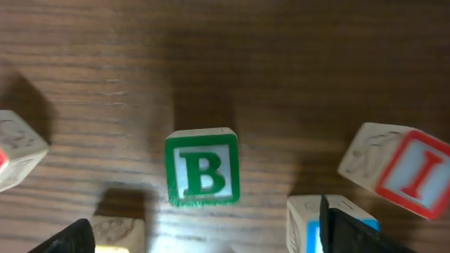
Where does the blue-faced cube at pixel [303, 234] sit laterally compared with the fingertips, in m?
0.045m right.
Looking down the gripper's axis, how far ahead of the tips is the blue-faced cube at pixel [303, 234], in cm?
About 1.7cm.
